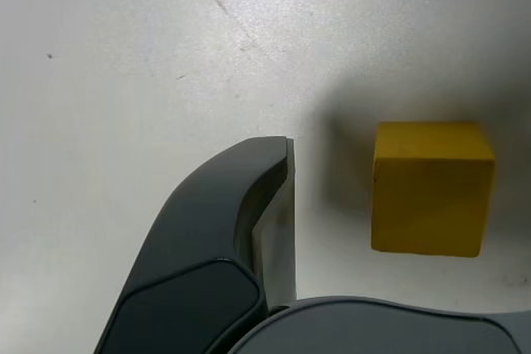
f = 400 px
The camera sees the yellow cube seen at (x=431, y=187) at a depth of 144 mm.
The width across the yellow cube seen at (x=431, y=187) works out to 41 mm.
